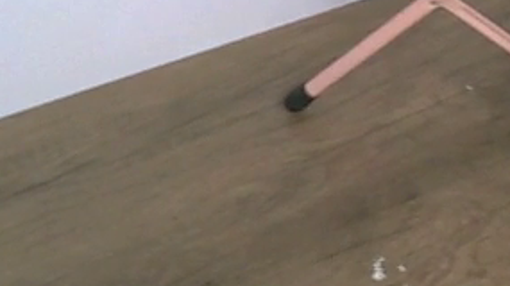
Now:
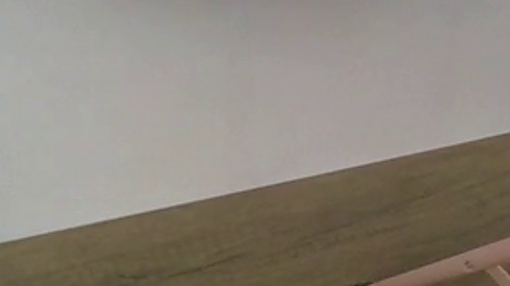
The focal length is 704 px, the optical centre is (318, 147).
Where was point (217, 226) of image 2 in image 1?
[60, 132]
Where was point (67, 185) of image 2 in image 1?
out of view
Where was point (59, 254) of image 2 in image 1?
out of view
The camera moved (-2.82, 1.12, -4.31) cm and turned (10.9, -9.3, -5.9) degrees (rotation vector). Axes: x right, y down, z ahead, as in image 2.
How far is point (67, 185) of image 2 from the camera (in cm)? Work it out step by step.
Same point in image 1: out of view, so can't triangulate
Depth by eye: about 60.8 cm
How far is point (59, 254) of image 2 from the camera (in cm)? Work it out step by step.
Same point in image 1: out of view, so can't triangulate
Depth by eye: about 59.7 cm
